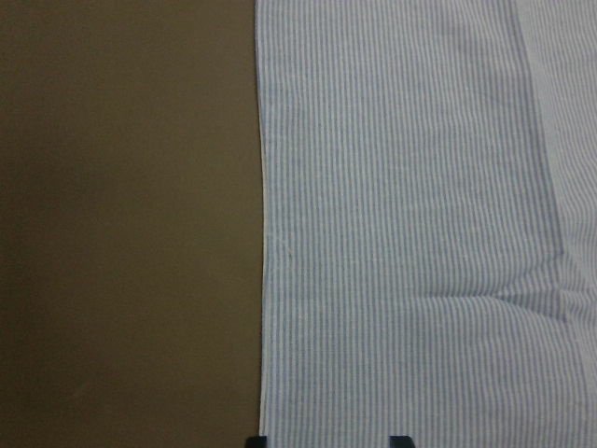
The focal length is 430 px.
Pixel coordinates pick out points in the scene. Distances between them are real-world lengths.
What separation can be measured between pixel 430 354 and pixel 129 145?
0.493ft

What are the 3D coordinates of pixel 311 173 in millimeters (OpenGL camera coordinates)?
(5, 23, -186)

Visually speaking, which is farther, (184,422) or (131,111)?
(131,111)

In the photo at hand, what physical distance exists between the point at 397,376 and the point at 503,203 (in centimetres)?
8.9

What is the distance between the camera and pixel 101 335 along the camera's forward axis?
164 mm

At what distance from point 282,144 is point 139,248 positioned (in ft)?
0.24

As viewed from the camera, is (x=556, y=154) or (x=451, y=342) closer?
(x=451, y=342)

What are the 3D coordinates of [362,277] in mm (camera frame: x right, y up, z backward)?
(26, -21, -179)

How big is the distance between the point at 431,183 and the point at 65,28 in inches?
6.84

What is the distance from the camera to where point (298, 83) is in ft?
0.64

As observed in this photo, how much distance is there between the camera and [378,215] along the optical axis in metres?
0.18

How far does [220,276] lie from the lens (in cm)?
17.4

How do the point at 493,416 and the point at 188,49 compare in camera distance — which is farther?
the point at 188,49

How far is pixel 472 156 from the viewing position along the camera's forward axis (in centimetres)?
19.7

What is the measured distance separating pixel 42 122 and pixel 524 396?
0.737ft

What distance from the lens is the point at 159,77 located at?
7.43 inches

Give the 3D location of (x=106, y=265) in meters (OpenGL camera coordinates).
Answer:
(-0.075, -0.015, -0.169)

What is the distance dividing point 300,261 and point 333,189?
3.4 centimetres

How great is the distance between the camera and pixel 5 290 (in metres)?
0.16

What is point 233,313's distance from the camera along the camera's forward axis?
0.564 feet

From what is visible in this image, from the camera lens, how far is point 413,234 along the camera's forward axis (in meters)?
0.19
